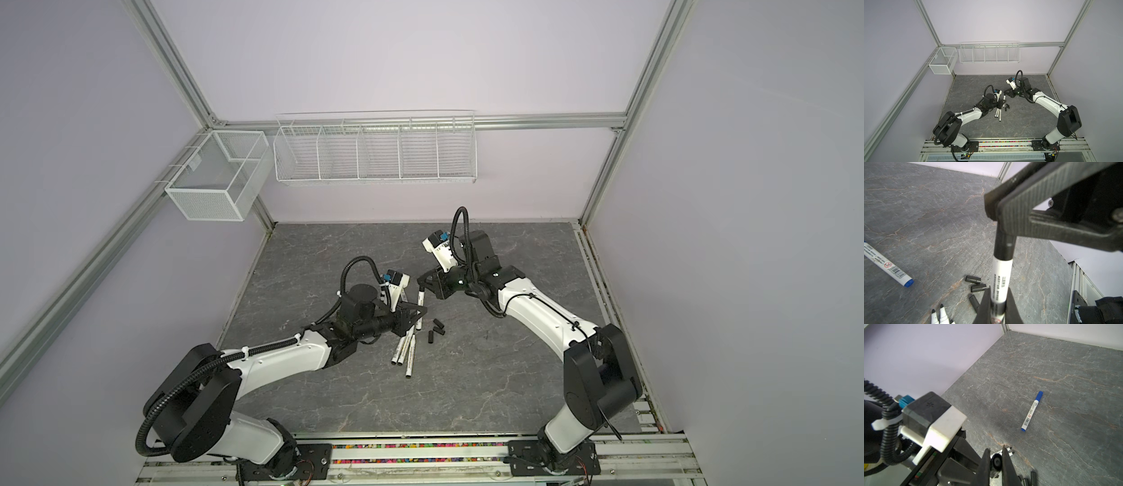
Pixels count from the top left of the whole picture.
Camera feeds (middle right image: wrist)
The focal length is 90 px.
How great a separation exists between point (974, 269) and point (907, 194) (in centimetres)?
26.1

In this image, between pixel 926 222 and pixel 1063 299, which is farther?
pixel 1063 299

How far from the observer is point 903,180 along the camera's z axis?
0.862 feet

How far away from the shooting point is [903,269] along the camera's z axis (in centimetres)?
17.1

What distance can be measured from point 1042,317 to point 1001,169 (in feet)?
2.55

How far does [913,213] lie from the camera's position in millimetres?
232

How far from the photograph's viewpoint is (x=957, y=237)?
258 millimetres

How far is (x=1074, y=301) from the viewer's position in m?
0.36

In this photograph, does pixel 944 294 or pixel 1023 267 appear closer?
pixel 944 294

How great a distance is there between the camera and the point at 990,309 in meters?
0.07

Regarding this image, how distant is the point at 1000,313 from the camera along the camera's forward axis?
71mm

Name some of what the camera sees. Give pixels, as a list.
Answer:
- white pen [1002,274]
- black cap [1004,247]

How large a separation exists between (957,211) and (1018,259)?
0.863ft

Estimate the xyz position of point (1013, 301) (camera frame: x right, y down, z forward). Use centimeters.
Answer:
(1.5, 4.5, 7.4)

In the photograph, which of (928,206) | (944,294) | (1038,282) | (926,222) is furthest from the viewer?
(1038,282)

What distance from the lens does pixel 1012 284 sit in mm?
270

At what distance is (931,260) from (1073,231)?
0.788 ft

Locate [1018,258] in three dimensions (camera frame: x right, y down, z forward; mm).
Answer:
(86, 57, 337)
